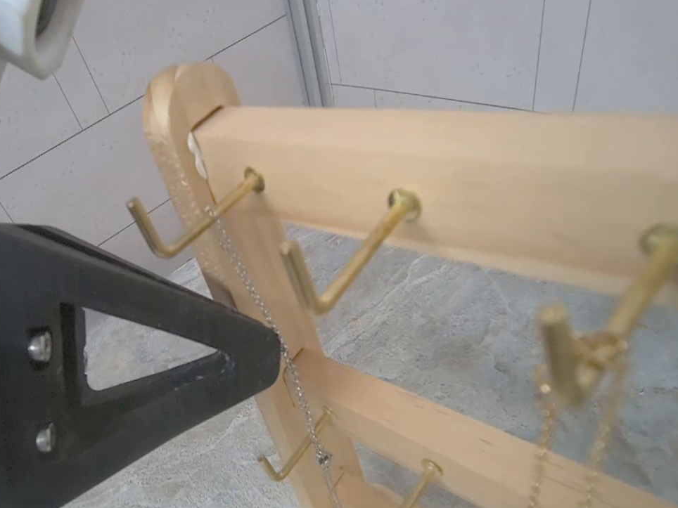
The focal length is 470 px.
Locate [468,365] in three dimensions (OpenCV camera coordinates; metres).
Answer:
(0.101, 0.087, 0.401)

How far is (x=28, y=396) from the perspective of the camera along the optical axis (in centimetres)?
9.7

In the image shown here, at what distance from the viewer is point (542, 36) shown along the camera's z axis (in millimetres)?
495

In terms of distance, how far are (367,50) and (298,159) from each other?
57.8cm

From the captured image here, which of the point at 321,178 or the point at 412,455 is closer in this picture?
the point at 321,178

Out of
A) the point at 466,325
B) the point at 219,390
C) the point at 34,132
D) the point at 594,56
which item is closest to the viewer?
the point at 219,390

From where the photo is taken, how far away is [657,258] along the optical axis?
0.245 feet

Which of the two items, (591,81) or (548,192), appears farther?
(591,81)

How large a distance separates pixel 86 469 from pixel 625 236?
0.122 m

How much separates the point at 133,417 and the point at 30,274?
45 mm

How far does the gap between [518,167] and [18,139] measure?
57.5 centimetres

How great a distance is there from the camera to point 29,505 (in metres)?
0.097

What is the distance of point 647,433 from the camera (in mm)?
337

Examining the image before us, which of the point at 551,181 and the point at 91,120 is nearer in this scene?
the point at 551,181

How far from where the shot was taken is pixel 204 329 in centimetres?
12.0

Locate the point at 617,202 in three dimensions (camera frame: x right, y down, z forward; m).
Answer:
(0.039, -0.006, 0.078)

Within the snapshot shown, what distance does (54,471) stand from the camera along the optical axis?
10.1 cm

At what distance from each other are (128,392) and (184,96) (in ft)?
0.257

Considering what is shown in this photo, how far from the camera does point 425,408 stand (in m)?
0.158

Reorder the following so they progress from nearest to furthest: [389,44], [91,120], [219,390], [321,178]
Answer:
[321,178]
[219,390]
[91,120]
[389,44]

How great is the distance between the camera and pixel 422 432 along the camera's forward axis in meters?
0.151

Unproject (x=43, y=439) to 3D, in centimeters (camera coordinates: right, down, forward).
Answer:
(-7.2, 4.1, 9.9)
